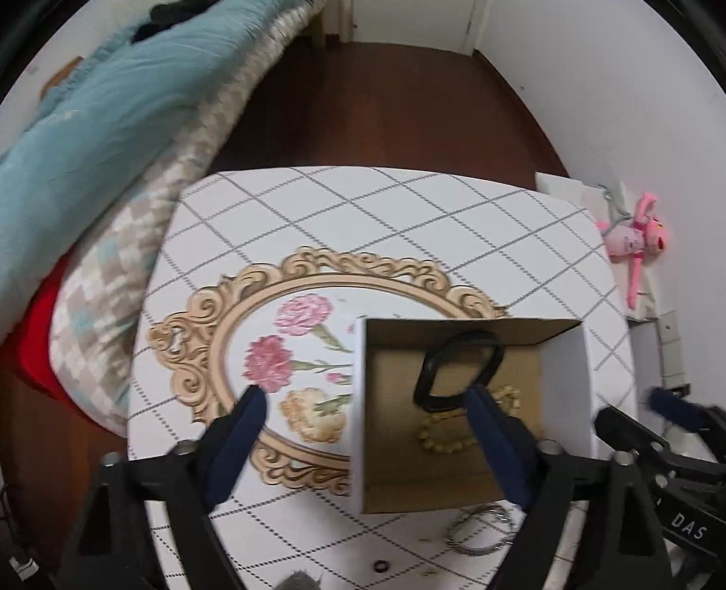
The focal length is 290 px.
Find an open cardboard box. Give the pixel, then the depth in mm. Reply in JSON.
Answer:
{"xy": [565, 389], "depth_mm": 191}

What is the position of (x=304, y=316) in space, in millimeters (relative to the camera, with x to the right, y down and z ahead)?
(-51, 19, 249)

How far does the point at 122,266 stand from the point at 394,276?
1.051ft

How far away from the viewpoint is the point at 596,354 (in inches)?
9.51

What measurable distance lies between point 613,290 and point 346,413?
361mm

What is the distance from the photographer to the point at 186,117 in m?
0.331

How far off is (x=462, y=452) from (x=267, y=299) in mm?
219

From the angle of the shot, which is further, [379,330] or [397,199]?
[397,199]

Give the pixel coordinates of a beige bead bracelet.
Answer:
(437,435)

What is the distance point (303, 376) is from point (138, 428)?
0.609ft

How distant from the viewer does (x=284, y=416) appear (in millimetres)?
216

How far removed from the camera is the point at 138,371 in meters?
0.219

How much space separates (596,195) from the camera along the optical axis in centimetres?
64.7

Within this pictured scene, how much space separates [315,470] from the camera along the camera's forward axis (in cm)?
20.0

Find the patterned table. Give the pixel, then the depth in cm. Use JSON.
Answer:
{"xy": [362, 214], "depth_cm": 29.2}

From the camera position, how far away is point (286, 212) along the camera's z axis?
29.1 cm

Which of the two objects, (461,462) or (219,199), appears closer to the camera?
(461,462)

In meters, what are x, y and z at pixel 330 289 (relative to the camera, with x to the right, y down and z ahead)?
(-0.029, -0.005, 0.260)

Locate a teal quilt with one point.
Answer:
(80, 144)

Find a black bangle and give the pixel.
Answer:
(457,370)

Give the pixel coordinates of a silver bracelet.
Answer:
(481,529)

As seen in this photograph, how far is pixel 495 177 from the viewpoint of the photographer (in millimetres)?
956

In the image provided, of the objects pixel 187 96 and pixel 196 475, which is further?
pixel 187 96
